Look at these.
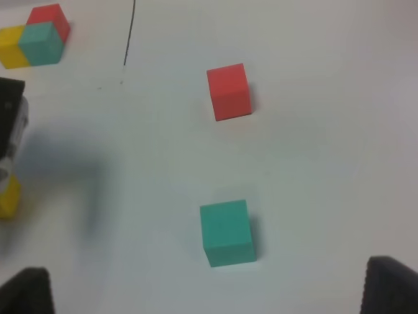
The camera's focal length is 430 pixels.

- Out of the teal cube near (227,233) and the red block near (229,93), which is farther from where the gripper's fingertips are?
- The red block
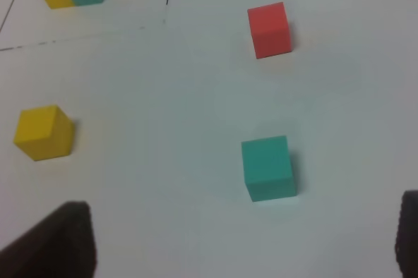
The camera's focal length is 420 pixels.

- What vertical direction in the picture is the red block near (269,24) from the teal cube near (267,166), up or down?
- Up
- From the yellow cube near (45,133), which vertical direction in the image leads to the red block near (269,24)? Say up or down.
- Up
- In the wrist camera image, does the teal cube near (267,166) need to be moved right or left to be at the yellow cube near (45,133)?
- Left
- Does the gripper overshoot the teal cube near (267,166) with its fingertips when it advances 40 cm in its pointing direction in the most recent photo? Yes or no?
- Yes
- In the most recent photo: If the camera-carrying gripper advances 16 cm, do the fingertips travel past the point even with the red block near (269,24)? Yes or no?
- No
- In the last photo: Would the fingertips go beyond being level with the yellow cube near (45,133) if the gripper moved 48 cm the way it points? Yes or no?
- Yes
